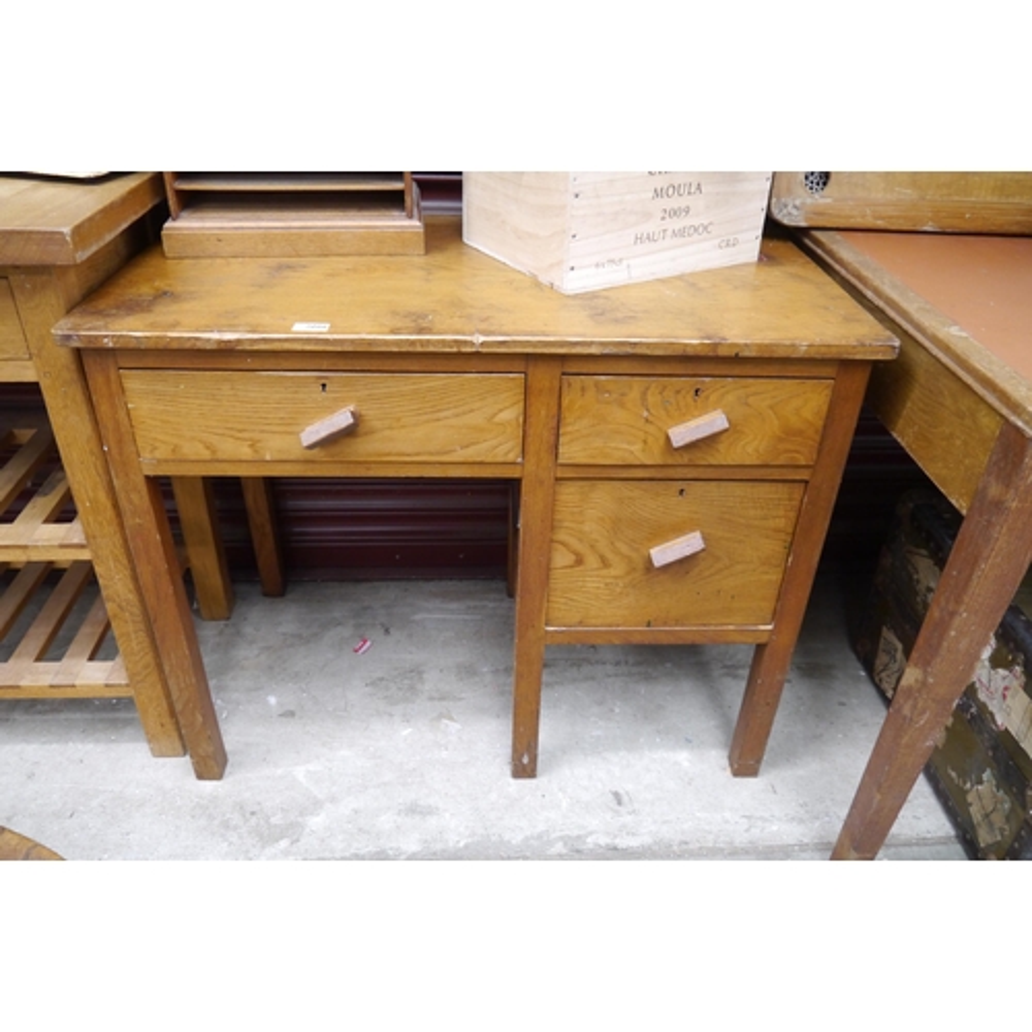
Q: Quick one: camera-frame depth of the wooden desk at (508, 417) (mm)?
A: 1683
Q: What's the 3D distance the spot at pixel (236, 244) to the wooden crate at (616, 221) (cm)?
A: 54.8
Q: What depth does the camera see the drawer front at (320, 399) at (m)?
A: 1.659
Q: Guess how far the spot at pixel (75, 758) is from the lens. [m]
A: 2.118
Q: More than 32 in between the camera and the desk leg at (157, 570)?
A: Yes.
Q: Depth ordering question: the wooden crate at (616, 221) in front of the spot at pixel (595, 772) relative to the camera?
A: Yes.
